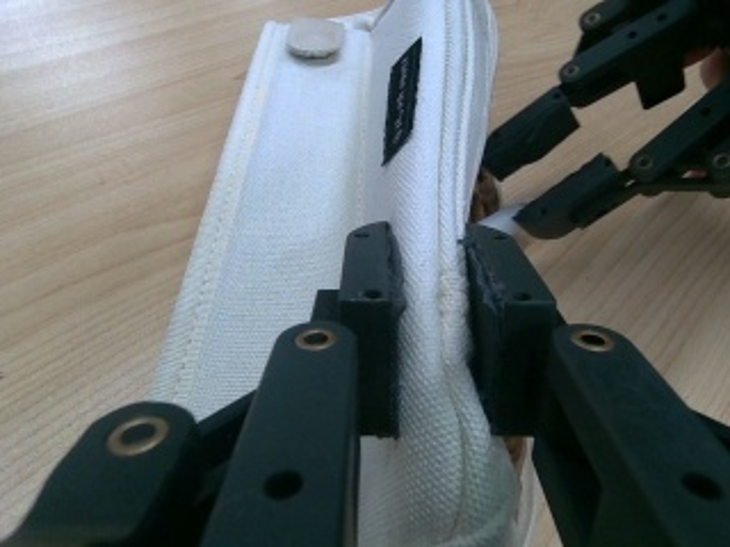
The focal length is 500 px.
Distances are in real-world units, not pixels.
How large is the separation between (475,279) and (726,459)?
0.175 ft

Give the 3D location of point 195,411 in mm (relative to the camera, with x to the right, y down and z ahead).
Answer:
(-50, 41, 150)

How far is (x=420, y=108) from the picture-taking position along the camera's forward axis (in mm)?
148

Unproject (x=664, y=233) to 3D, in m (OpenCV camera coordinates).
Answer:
(0.152, -0.020, 0.242)

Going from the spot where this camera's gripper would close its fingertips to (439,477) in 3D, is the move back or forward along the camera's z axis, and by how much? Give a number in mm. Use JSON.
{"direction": "back", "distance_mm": 24}

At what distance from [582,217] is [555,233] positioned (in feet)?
0.038

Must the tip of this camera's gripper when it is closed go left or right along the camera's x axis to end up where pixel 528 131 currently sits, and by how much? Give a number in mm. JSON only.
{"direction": "right", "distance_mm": 49}

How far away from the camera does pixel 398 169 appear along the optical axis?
0.462 feet

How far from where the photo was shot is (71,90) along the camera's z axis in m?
0.221

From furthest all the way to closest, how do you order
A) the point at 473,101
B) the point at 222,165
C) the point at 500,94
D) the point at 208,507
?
the point at 500,94 → the point at 222,165 → the point at 473,101 → the point at 208,507

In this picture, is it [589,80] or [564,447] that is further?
[589,80]

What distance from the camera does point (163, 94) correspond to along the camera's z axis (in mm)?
229

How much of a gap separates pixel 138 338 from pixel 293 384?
11.9cm

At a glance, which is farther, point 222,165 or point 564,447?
point 222,165

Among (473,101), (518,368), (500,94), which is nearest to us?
(518,368)

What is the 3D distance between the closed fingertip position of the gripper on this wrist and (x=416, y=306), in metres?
0.012

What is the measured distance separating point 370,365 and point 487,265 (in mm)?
30

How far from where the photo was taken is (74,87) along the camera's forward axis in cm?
22.1

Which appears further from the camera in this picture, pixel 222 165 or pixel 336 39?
pixel 336 39

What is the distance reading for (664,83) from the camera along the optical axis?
18.7 cm

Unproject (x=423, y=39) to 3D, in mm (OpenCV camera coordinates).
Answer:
(20, -79, 165)

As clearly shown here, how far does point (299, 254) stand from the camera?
0.185 m

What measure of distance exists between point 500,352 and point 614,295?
0.513 feet

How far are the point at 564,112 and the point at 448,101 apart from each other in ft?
0.223

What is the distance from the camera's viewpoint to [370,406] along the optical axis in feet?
0.292

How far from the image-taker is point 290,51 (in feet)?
0.783

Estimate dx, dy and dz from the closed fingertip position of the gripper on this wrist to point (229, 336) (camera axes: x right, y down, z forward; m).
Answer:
(-0.062, 0.019, 0.058)
